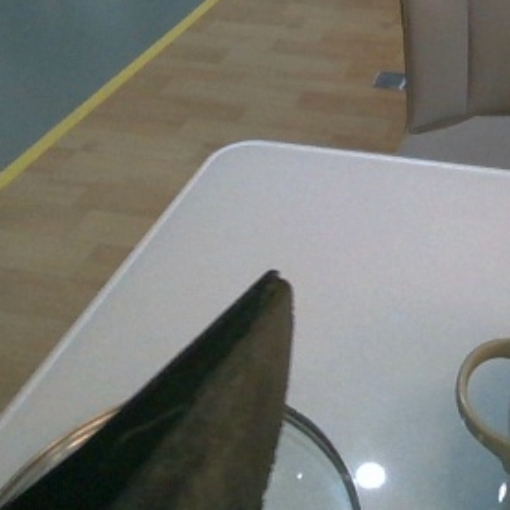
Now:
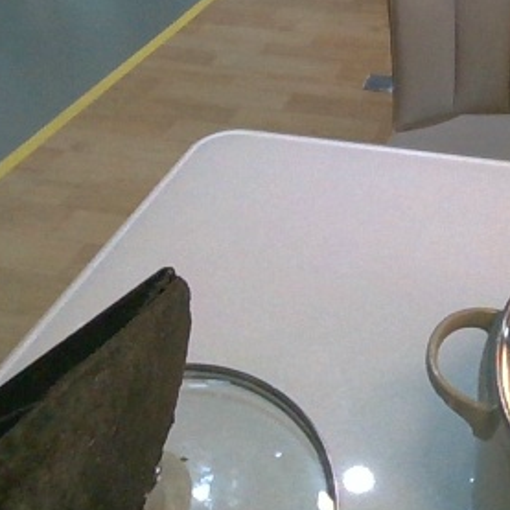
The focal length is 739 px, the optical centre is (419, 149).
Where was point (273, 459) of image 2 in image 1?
[295, 481]
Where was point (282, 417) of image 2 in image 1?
[301, 437]
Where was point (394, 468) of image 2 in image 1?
[418, 493]
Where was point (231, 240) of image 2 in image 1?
[249, 255]
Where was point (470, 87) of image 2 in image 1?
[483, 89]
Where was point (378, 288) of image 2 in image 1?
[398, 305]
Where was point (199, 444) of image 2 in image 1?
hidden
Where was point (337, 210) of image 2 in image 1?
[356, 224]
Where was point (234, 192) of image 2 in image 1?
[252, 205]
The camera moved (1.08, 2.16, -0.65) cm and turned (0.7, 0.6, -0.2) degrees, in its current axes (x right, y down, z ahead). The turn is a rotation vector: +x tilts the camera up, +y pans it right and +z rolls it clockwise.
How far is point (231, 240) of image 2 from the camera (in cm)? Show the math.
Match in image 1: (249, 255)
Lens distortion: small
Corrected for the turn = (249, 255) rotated by (-0.7, -0.6, 0.2) degrees = (240, 264)
Disparity in y = 264 - 240 = 24 px
Pixels from centre = 264 - 149 = 115 px
Depth = (focal length * move down - pixels from centre * move ahead) / disparity = (739 * 2.16 - 115 * (-0.65)) / 24 = (1596.24 - (-74.75)) / 24 = 1670.99 / 24 = 69.6 cm
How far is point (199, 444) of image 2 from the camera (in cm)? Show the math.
Match in image 1: hidden, so can't triangulate
Depth by eye ~ 49.2 cm
